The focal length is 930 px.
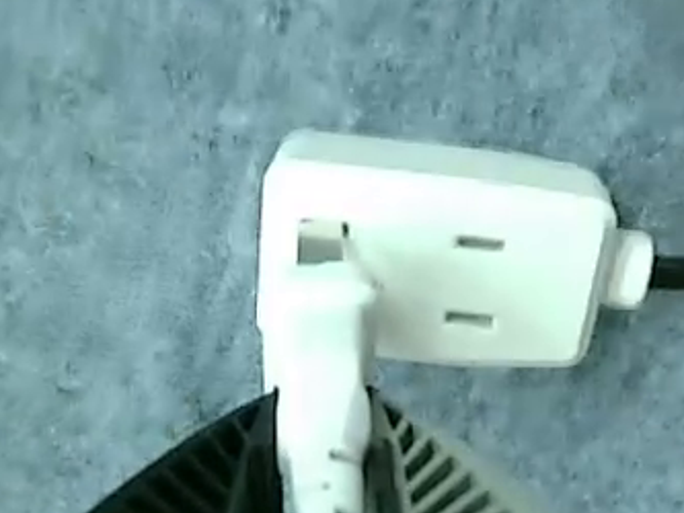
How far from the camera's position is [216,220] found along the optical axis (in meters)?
0.15

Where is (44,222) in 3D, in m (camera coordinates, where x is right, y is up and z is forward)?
(-0.049, 0.005, 0.152)

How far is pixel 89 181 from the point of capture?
0.489ft

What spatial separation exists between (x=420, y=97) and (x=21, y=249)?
0.230ft

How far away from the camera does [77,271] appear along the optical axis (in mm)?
155

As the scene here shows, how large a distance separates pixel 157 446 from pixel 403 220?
0.07m

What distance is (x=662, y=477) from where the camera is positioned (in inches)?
6.43

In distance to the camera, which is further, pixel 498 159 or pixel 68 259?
pixel 68 259

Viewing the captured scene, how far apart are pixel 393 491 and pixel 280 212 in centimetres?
4.2

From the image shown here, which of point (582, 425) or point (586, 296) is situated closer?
point (586, 296)

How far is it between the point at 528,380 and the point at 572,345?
19 mm

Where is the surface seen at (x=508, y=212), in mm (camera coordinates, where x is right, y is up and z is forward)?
(23, 6, 128)

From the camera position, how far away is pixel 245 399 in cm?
16.3

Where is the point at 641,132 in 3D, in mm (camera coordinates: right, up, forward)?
(45, 19, 141)

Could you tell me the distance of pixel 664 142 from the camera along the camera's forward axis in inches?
5.55

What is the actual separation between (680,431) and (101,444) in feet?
0.34

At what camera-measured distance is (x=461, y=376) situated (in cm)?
15.8

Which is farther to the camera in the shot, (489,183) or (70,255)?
(70,255)

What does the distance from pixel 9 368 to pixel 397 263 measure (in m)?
0.08

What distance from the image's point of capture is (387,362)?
0.16 metres

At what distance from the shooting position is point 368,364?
126 mm
